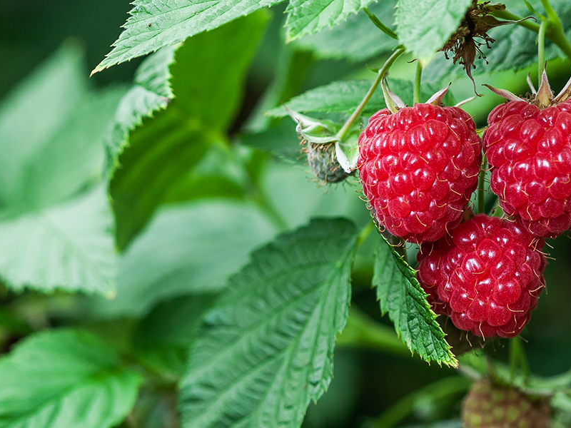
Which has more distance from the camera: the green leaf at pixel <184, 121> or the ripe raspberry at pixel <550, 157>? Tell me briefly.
The green leaf is the more distant one.

